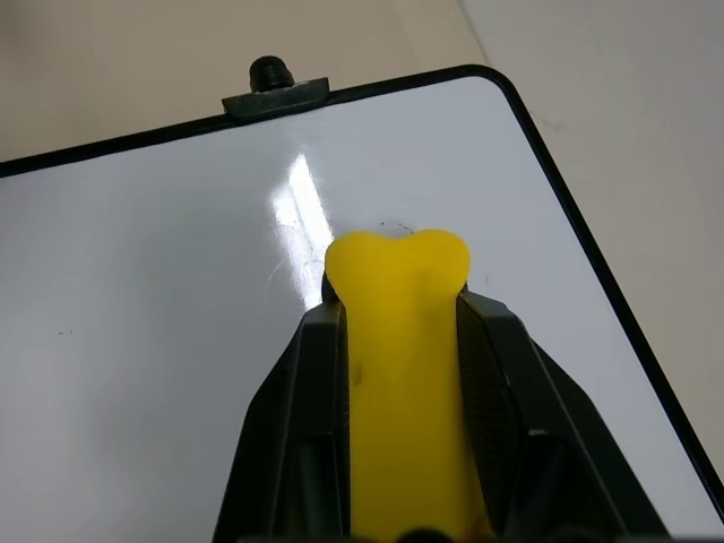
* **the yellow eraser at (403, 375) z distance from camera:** 0.090 m
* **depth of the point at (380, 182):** 0.123 m
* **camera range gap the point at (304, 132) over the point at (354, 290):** 0.026 m
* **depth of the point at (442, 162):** 0.126 m
